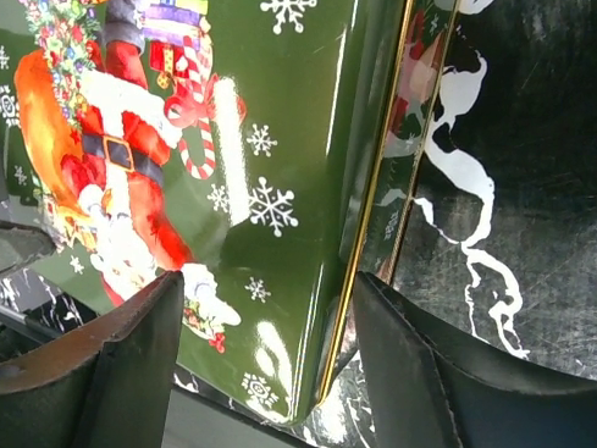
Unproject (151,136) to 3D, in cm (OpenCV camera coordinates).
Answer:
(-4.5, -2.7, 14.5)

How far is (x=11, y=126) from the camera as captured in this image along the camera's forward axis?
190mm

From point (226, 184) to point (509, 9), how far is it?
0.311 feet

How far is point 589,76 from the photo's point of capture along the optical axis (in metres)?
0.13

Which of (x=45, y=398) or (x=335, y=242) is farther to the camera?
(x=335, y=242)

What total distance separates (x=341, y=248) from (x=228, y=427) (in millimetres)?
246

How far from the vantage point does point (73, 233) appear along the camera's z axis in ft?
0.64

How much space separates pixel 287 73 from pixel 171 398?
31.2 cm

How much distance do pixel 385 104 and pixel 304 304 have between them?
2.34 inches

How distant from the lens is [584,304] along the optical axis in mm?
161

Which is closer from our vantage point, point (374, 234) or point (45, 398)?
point (45, 398)

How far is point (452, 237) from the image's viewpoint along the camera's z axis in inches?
6.98

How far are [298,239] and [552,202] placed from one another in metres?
0.08

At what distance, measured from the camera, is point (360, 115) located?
0.364ft

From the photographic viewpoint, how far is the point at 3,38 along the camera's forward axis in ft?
0.56

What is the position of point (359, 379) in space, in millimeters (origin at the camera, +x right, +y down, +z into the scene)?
(30, 76, 236)

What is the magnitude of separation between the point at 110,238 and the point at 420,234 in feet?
0.39

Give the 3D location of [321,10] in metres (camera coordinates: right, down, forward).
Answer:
(0.005, -0.046, 0.101)

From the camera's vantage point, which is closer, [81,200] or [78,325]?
[81,200]

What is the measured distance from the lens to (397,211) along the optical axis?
160 mm

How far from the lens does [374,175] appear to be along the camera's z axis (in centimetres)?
12.9

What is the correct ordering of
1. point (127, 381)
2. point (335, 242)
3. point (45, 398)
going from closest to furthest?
1. point (45, 398)
2. point (127, 381)
3. point (335, 242)

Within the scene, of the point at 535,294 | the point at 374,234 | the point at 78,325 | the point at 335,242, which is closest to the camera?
the point at 335,242
